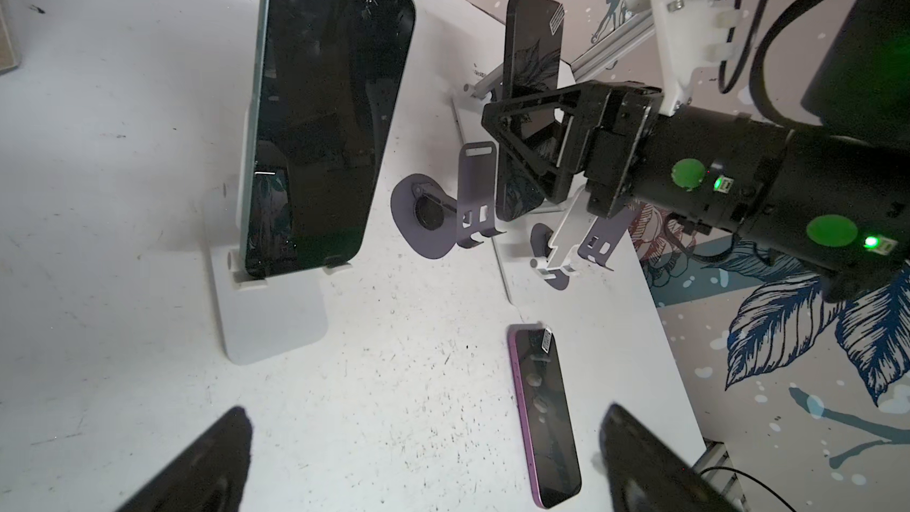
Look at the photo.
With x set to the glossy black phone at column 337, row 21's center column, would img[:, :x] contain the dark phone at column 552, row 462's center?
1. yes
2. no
2
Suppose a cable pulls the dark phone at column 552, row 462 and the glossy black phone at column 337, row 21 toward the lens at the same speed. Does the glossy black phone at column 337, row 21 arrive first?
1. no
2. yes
2
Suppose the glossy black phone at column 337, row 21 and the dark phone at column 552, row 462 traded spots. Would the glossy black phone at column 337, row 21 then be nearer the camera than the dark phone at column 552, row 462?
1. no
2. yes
1
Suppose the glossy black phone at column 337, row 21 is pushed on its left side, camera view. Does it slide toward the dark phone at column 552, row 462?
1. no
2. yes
2
